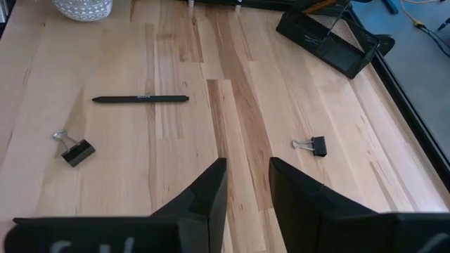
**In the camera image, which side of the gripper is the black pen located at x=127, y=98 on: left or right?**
Left

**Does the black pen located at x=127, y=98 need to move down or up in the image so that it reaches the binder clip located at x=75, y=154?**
Down

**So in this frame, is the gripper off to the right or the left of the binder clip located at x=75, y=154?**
Right

